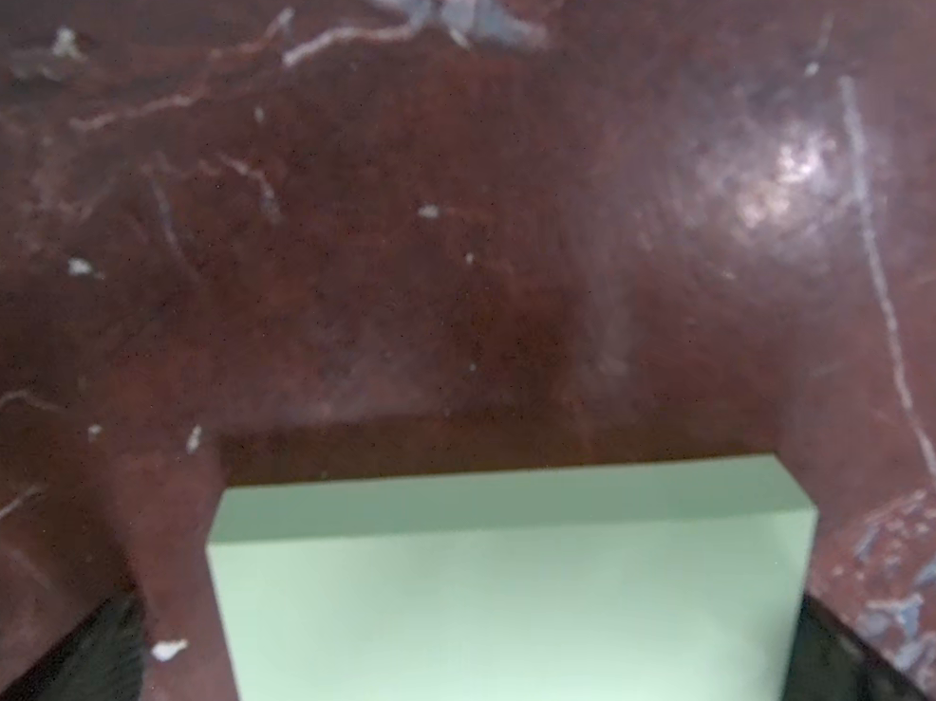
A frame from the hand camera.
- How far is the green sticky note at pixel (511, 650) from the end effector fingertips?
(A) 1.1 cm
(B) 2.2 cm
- A
